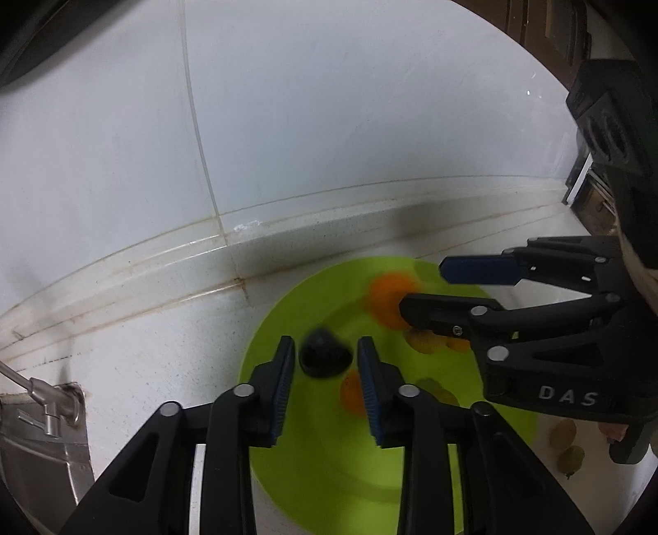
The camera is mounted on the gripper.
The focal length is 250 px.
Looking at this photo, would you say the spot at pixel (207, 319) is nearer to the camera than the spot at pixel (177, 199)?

Nope.

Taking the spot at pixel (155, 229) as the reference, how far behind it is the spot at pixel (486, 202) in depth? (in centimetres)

11.5

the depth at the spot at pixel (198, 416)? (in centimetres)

6.4

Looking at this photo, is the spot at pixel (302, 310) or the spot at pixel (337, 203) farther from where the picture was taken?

spot at pixel (337, 203)

